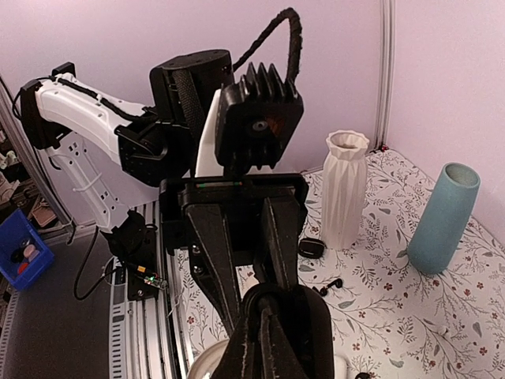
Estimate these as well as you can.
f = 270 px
Looking through the camera, the teal vase seen at x=444, y=219 is about 37 cm away.
Measured across, the white vase seen at x=344, y=170 comes to 7 cm.
The white vase seen at x=344, y=170 has a depth from the camera of 41 cm.
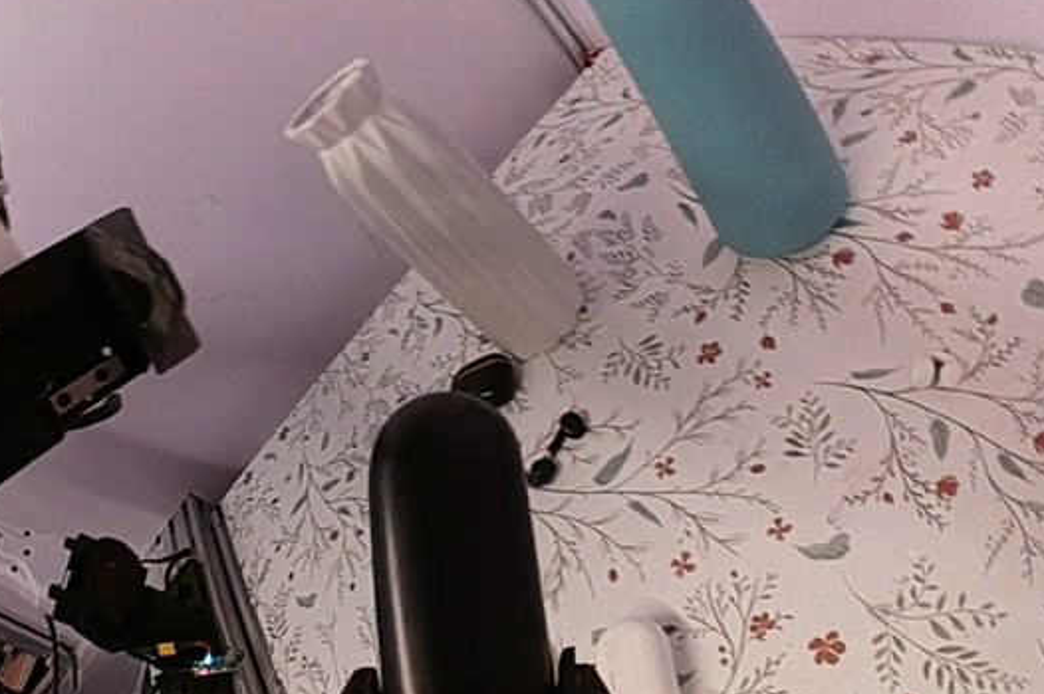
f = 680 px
Looking through the camera, the teal vase seen at x=717, y=84 is about 32 cm away.
The white vase seen at x=413, y=185 has a depth from the camera of 40 cm.
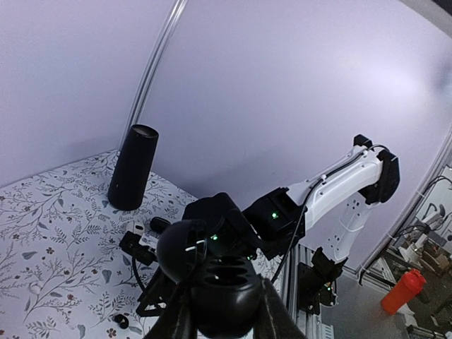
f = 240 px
Looking through the camera, the black cylinder is about 54 cm away.
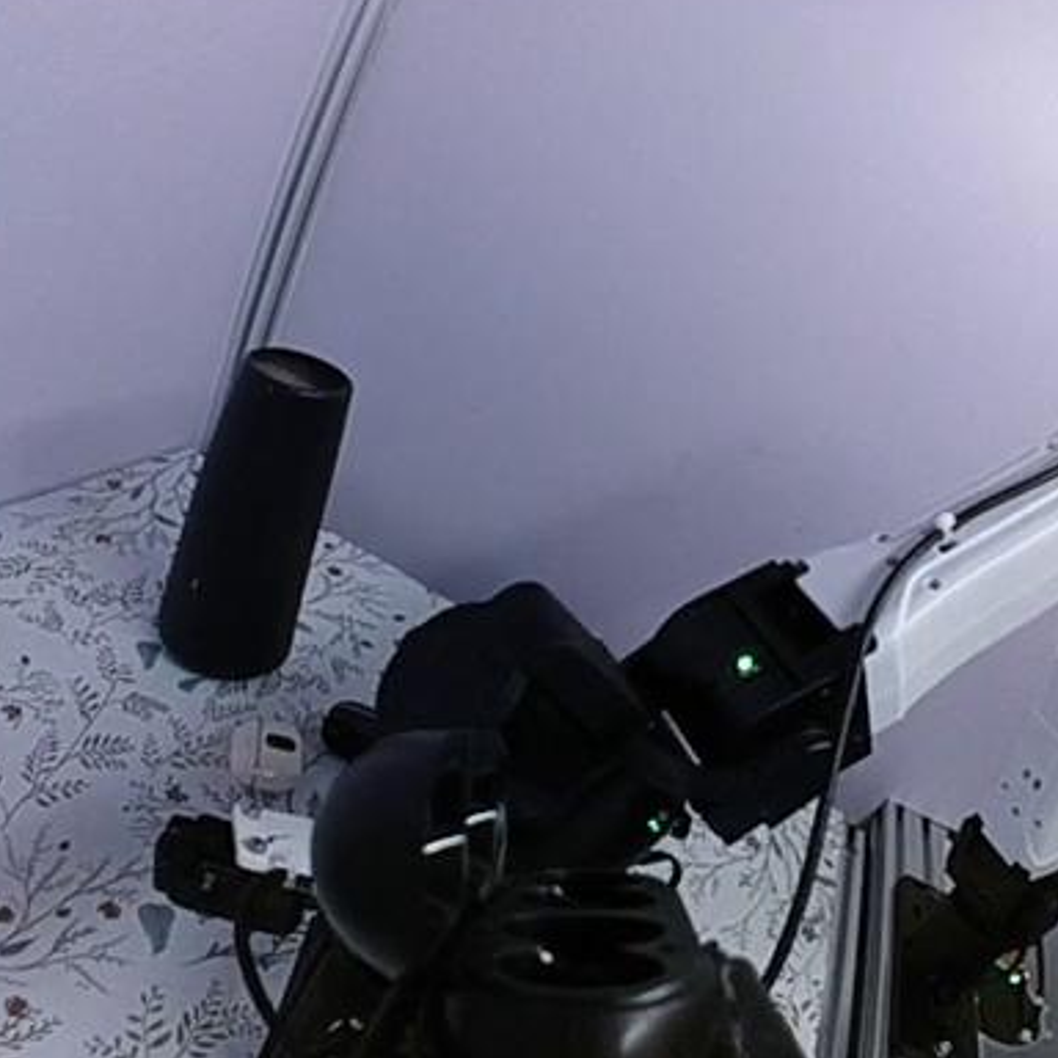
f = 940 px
Looking through the camera, the black cylinder seen at x=246, y=541 is about 56 cm away.
